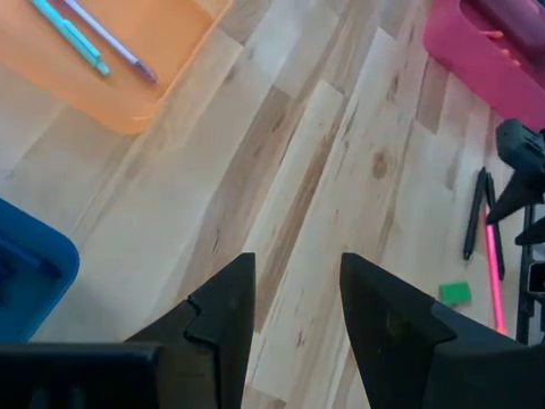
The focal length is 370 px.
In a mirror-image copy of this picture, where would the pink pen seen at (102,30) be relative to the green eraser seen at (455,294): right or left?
Right.
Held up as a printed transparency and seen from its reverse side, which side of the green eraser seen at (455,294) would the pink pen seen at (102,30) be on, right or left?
Right.
